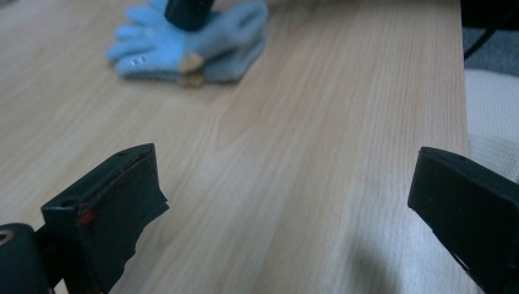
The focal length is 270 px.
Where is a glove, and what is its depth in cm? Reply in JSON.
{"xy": [233, 42], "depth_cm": 17.7}
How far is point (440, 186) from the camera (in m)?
0.077
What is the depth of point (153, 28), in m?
0.213
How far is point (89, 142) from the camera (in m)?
0.169
